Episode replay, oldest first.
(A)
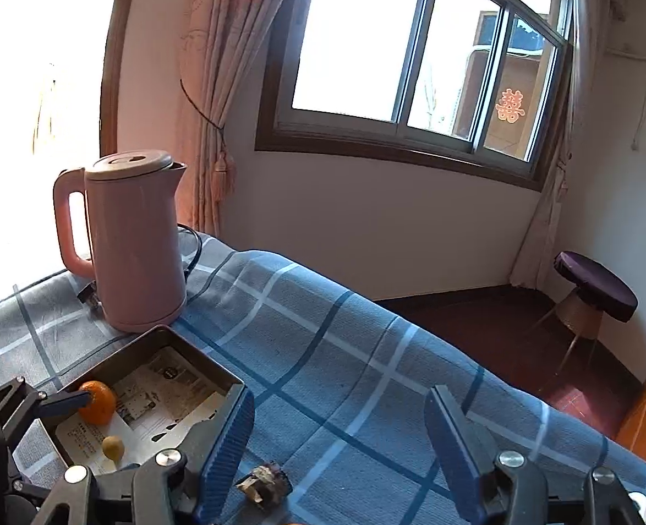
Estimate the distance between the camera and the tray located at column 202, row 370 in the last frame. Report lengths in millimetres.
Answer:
roughly 369 mm
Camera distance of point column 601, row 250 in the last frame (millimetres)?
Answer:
roughly 1756 mm
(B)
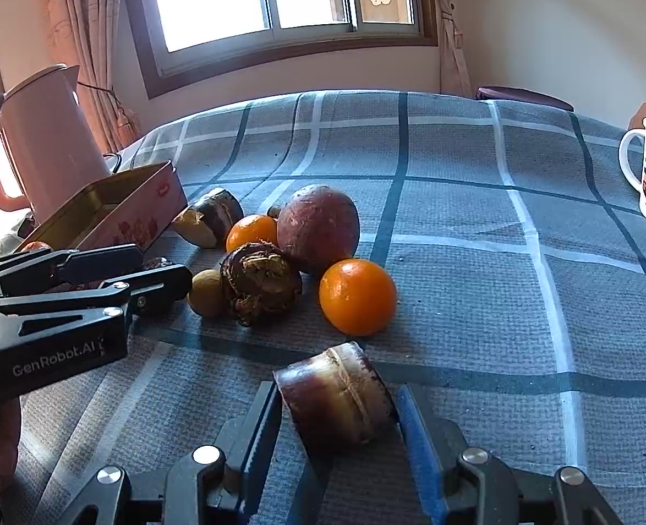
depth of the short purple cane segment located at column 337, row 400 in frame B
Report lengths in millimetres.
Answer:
roughly 100 mm
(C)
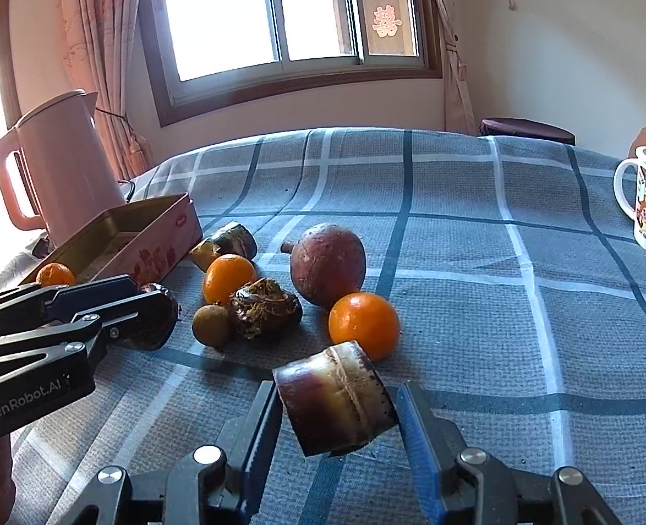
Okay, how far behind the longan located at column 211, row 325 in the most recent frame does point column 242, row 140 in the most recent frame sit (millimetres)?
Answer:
roughly 299 mm
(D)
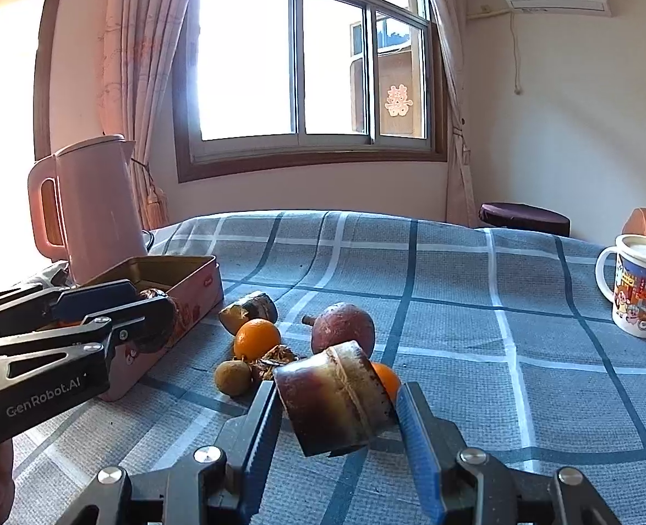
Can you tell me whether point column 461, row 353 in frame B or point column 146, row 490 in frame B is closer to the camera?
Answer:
point column 146, row 490 in frame B
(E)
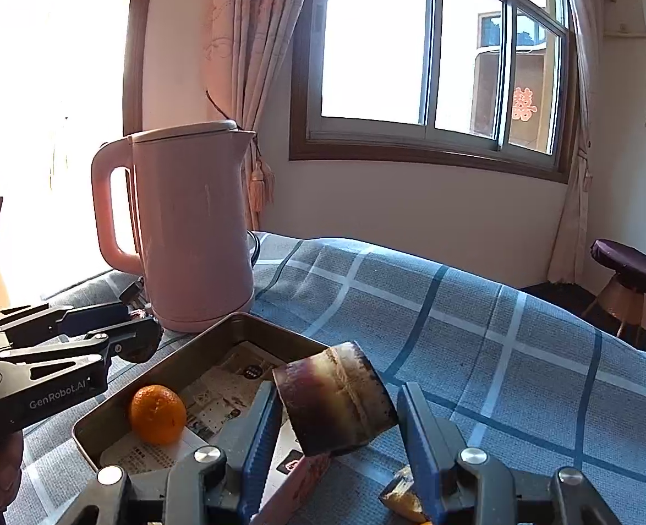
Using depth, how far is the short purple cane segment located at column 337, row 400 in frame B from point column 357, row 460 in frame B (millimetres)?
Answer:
roughly 35 mm
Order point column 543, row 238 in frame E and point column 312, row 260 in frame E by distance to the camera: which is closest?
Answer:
point column 312, row 260 in frame E
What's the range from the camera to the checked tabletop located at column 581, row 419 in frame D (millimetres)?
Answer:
roughly 165 mm
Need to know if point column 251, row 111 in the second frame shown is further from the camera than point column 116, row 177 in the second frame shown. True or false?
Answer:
true
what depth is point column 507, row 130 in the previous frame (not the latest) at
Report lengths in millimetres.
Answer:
roughly 2134 mm
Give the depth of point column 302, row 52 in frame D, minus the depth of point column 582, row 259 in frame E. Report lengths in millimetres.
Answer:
-393 mm
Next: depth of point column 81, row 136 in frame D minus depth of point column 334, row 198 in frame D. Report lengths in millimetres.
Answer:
roughly -804 mm
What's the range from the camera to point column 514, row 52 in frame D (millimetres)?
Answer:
roughly 1869 mm
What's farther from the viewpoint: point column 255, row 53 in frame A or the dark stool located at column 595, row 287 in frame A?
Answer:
the dark stool located at column 595, row 287 in frame A
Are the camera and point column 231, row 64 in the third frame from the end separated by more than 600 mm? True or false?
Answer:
true
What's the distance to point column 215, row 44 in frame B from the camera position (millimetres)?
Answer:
roughly 1127 mm
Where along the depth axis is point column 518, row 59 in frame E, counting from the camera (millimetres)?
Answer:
roughly 1440 mm
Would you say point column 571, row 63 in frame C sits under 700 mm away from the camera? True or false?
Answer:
false
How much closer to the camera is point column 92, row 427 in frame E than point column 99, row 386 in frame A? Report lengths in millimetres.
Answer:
95 mm
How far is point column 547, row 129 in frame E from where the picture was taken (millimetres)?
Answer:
roughly 1714 mm
